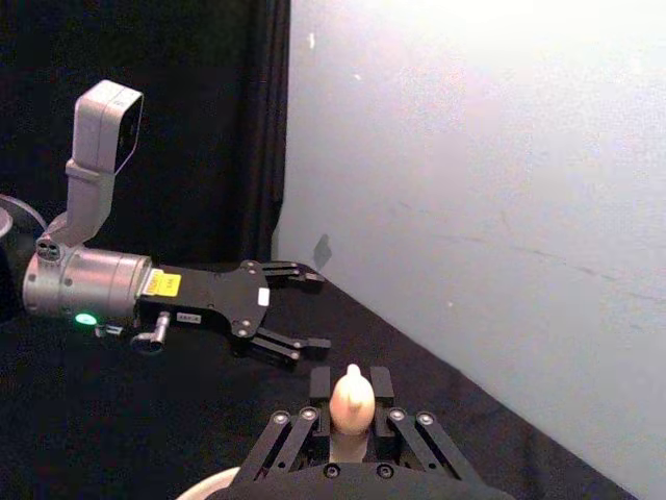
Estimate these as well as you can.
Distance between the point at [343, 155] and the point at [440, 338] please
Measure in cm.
Around 37.1 centimeters, point to point.

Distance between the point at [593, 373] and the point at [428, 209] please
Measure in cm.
Around 27.8 centimeters, point to point.

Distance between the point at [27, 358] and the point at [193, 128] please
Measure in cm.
Around 61.0 centimeters, point to point.

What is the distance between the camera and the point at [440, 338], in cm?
Roughly 55.8 centimeters from the viewpoint.

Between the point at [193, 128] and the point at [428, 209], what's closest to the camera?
The closer one is the point at [428, 209].

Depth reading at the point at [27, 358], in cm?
Somewhere near 43.4 centimeters.

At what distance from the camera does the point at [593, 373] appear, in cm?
About 38.8 centimeters.

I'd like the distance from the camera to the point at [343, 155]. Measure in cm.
Approximately 74.9 centimeters.

